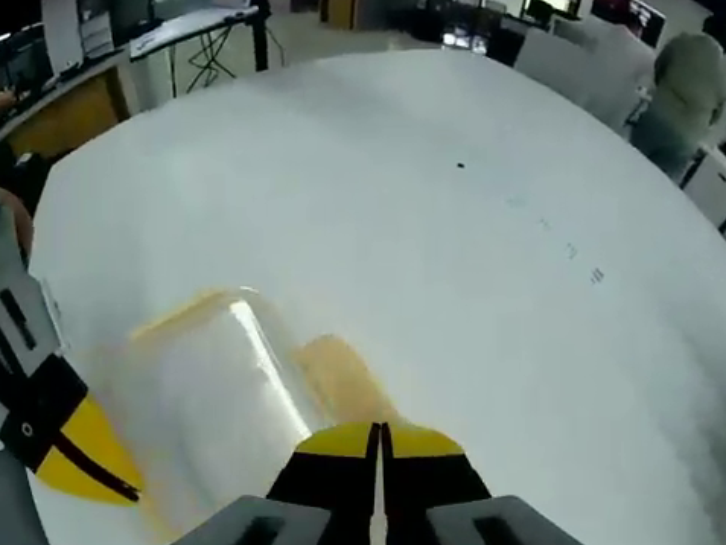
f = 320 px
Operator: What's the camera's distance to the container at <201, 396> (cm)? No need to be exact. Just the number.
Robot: 20
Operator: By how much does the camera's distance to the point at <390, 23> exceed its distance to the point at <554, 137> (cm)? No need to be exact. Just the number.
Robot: 342
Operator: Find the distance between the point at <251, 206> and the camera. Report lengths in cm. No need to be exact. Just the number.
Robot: 31
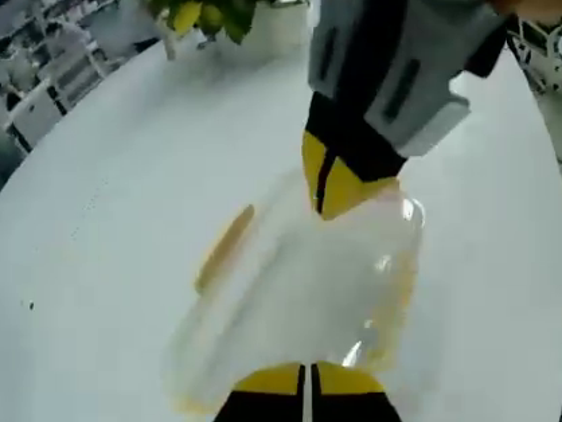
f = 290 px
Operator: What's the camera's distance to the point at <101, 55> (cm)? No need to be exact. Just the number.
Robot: 209
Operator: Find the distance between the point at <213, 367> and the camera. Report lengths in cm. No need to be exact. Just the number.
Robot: 20
